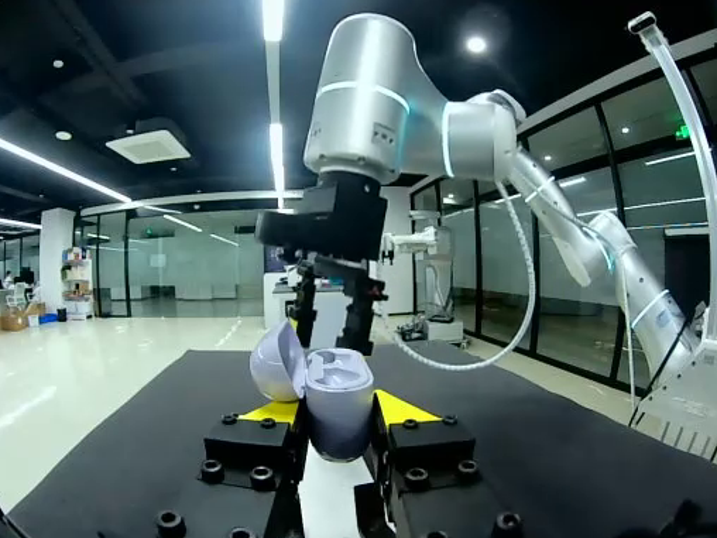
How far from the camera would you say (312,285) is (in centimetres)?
33.0

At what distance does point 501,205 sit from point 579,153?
1.270 metres

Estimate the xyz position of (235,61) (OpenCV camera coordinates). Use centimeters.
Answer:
(-109.6, -191.0, 205.2)

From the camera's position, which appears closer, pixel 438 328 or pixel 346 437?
pixel 346 437

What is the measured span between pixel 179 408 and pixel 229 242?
4.955 m

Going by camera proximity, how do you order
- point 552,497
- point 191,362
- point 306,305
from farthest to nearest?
point 191,362, point 306,305, point 552,497

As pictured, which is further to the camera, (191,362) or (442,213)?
(442,213)

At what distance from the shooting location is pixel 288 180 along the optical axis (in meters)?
4.983

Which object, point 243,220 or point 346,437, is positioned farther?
point 243,220

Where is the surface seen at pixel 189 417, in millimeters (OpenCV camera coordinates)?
(-235, 205, 329)

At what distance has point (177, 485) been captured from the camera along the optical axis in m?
0.183

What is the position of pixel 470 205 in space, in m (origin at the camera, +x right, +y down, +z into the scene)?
(1.525, -0.871, 3.786)

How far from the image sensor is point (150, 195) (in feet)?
14.353

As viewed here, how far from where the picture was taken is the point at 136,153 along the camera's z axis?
2.746 meters

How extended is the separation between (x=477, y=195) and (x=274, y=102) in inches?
107.56

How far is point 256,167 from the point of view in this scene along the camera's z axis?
4.341 meters

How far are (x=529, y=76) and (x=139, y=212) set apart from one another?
6.229 meters

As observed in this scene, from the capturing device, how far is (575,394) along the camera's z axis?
1504mm

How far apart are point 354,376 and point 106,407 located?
223.1 cm

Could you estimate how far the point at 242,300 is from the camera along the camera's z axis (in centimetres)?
480.4

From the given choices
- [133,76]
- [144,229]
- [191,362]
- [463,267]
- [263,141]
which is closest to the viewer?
[191,362]

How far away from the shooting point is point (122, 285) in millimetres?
4137

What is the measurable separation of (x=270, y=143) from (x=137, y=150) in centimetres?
180.6
